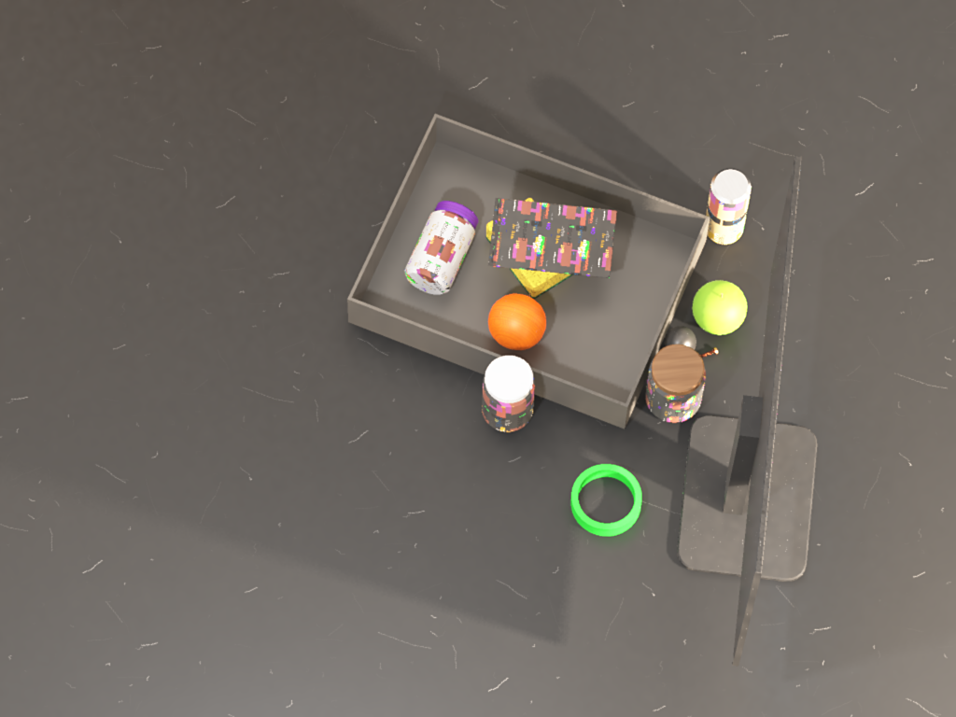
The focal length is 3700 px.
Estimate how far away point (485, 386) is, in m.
4.836
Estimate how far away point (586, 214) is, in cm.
492.9
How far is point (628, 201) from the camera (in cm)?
500.5
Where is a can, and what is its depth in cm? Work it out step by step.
Position in the image: (727, 205)
Edge pixels: (707, 203), (746, 209)
Size in the image = √((746 − 707)² + (209 − 203)²) = 39 px
Physical size ≈ 5.2 cm
Distance from the camera = focal length × physical size ÷ size in the image = 3700 × 5.2 ÷ 39 = 493.3 cm
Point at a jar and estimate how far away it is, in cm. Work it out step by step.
Position in the image: (675, 383)
Edge pixels: (648, 379), (703, 387)
Size in the image = √((703 − 648)² + (387 − 379)²) = 56 px
Physical size ≈ 7.2 cm
Distance from the camera = focal length × physical size ÷ size in the image = 3700 × 7.2 ÷ 56 = 475.7 cm
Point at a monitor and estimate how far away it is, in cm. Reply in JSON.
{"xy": [745, 468], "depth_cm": 470.9}
